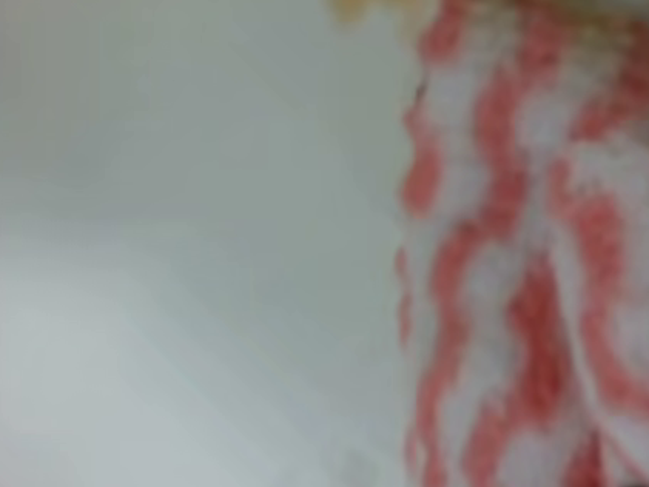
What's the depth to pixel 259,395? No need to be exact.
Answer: 156 millimeters.
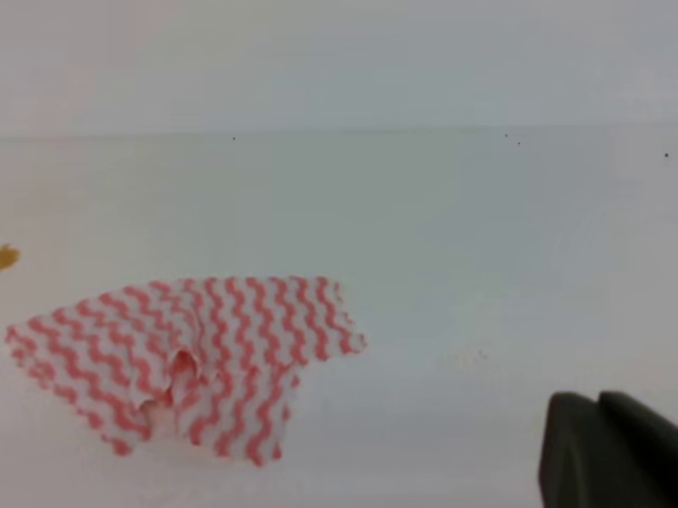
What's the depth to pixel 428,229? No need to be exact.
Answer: 459 millimeters.
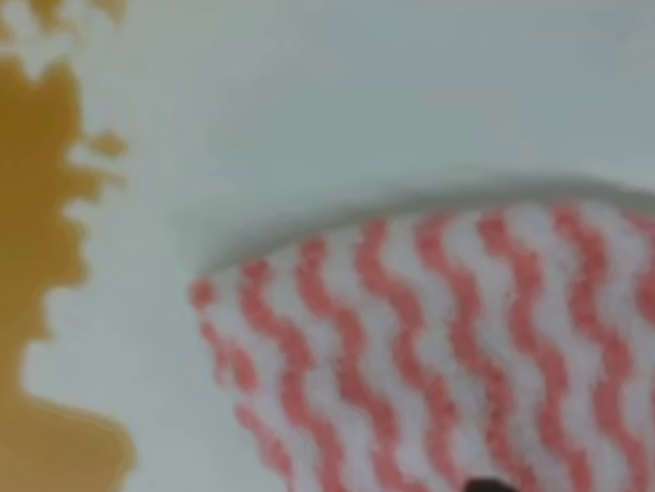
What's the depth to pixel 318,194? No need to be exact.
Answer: 221 millimeters.
